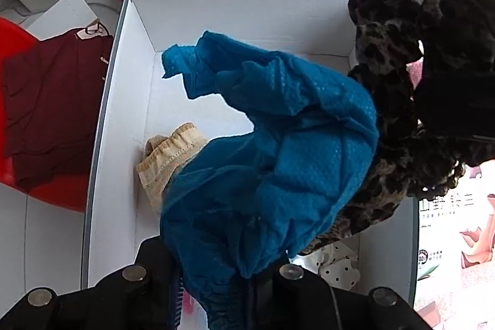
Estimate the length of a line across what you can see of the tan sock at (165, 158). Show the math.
True size ≈ 6.5 cm
Edges: (144, 190), (190, 122)
Size in the image = √((190 − 144)² + (190 − 122)²) = 82 px
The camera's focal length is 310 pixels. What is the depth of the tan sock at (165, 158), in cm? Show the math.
Distance from the camera = focal length × true size / size in the image = 310 × 6.5 / 82 = 24.6 cm
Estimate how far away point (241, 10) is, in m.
0.24
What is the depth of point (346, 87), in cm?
7.0
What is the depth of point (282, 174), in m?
0.07
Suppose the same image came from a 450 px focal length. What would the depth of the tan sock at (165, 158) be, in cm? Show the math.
Distance from the camera = focal length × true size / size in the image = 450 × 6.5 / 82 = 35.7 cm
